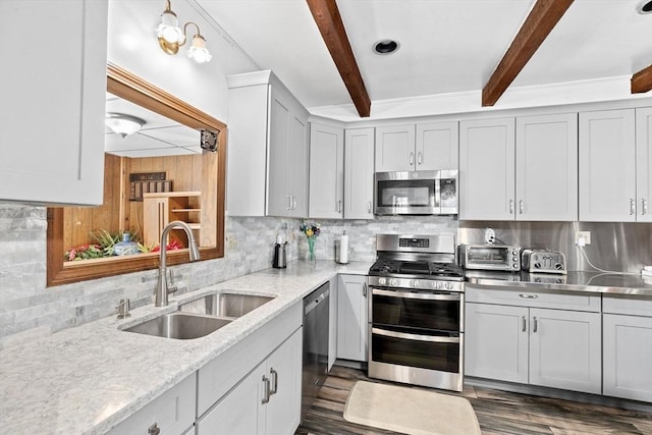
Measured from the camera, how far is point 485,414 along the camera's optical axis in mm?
2191

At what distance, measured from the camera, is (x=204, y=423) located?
104cm

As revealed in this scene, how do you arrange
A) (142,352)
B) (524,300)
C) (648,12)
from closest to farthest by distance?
(142,352) < (648,12) < (524,300)

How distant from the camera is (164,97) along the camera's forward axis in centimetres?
162

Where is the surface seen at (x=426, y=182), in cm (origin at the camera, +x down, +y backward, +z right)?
(-32, -293, 94)

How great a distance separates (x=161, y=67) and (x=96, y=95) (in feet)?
2.99

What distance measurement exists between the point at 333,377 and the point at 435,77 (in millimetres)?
2706

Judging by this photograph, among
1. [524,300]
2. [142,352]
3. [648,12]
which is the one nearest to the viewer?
[142,352]

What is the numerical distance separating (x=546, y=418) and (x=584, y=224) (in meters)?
1.70

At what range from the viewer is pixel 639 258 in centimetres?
273

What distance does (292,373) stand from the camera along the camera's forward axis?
71.6 inches

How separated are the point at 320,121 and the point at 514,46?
168 cm

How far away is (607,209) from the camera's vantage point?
2.57m

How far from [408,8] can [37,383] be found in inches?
90.6

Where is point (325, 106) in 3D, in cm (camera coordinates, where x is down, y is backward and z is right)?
(-119, -335, -1)

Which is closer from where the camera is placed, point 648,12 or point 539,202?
point 648,12

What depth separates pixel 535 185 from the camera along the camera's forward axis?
2.72 meters

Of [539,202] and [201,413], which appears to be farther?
[539,202]

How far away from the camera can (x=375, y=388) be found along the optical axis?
2480mm

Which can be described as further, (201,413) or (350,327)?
(350,327)

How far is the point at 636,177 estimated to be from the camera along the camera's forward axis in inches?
99.0

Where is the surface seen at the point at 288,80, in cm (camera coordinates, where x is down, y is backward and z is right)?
(-122, -279, -33)

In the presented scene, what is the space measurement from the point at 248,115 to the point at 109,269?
1.28 m
